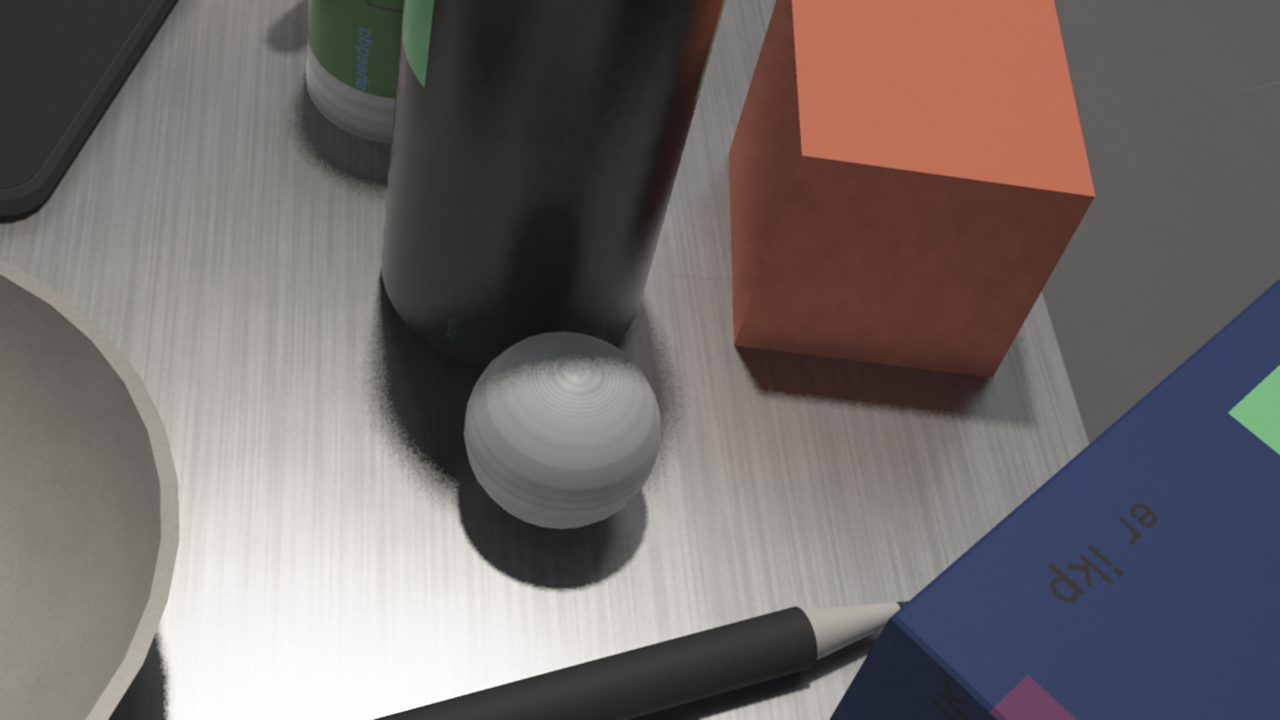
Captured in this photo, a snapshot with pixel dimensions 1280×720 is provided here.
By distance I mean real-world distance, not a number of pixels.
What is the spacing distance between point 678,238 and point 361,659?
13.6 centimetres

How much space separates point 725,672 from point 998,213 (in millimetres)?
112

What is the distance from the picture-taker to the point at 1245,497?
303 mm

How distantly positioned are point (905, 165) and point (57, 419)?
174mm

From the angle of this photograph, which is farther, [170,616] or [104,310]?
[104,310]

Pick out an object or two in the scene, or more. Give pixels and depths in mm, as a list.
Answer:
- ball (562, 430): 325 mm

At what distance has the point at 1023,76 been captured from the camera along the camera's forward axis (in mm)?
372

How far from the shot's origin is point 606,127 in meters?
0.313

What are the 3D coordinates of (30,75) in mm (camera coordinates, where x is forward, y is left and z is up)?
(394, 141, 66)

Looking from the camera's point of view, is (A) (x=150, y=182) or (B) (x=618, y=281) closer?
(B) (x=618, y=281)

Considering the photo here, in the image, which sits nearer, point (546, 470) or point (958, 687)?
point (958, 687)

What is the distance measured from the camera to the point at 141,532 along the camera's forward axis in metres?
0.296

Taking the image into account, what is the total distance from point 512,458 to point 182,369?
8.2 centimetres

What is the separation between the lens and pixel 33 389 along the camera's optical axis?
1.043ft

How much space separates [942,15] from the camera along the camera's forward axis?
0.380m

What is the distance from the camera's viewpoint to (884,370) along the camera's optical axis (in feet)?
1.300

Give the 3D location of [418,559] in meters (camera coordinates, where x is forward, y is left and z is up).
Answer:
(0.343, 0.045, -0.040)

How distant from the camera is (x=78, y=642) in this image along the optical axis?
0.300 meters
